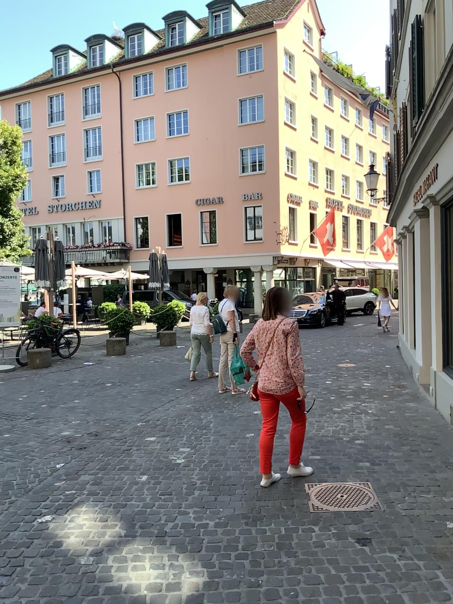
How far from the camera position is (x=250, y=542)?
122 inches

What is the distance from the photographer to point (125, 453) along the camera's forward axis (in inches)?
195

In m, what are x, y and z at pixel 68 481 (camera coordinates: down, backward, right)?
(1.53, -4.25, -1.34)

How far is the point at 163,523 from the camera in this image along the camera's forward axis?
343 cm

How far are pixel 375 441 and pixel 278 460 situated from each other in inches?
42.1

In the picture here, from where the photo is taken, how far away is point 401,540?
3.06m

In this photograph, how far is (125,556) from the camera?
119 inches

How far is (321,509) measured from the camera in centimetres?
352

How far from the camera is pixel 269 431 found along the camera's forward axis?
415 cm

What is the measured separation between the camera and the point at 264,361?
4.07 meters

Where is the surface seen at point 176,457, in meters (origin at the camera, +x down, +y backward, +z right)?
(1.49, -4.76, -0.48)

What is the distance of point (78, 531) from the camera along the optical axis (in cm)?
337

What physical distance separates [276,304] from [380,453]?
175cm

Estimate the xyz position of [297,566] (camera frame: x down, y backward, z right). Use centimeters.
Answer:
(148, -281, 39)
